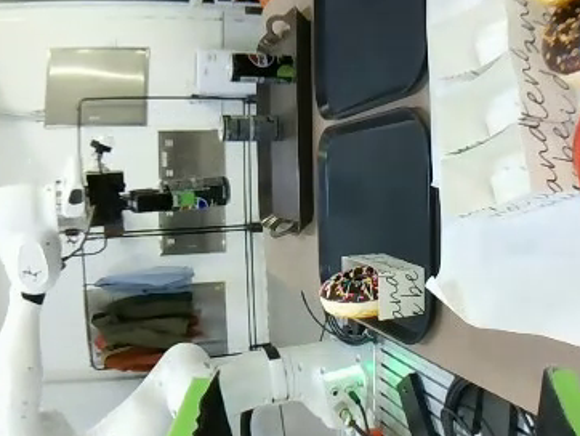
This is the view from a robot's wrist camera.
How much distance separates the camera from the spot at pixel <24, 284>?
86 centimeters.
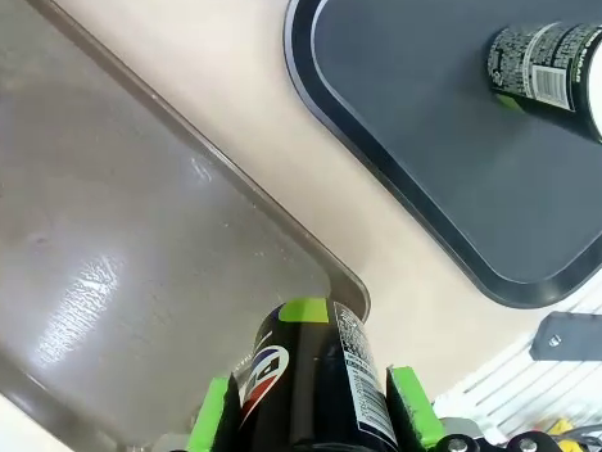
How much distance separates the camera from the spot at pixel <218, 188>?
27 centimeters.
